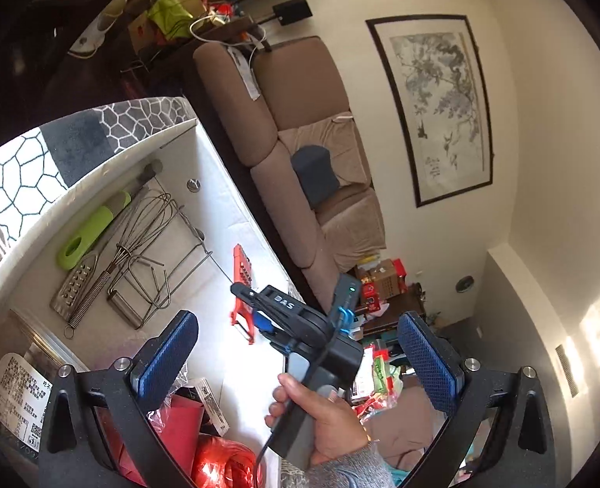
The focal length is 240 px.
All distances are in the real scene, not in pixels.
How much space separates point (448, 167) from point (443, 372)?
2294 mm

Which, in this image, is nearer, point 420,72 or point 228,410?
point 228,410

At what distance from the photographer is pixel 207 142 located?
0.899ft

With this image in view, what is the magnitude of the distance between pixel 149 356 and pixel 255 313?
0.756 feet

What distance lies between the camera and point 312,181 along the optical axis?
1406 millimetres

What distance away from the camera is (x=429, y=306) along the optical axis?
3.056 m

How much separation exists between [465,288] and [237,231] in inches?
141.46

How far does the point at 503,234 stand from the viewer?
2264mm

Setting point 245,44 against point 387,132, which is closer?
point 245,44

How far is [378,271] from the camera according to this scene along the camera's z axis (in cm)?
237.9

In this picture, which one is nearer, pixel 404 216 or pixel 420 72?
pixel 420 72

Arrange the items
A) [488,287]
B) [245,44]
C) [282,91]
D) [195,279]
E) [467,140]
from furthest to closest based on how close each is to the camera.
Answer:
1. [488,287]
2. [467,140]
3. [282,91]
4. [245,44]
5. [195,279]

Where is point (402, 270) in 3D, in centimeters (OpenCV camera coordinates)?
(107.5, 27.3, 235.8)

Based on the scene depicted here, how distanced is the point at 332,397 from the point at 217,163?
30.6 cm

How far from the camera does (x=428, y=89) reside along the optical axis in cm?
139.6

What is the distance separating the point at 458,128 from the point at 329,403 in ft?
7.351

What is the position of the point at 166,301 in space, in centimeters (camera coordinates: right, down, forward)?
(-16.5, 7.2, 25.8)

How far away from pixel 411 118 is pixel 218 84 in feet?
4.879

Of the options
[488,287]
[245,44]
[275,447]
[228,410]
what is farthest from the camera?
[488,287]

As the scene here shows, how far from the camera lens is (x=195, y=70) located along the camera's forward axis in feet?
2.400

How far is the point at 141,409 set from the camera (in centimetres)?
5.1

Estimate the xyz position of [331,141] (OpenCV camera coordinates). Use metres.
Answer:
(0.201, -0.644, 1.404)

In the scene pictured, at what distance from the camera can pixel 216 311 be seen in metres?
0.354
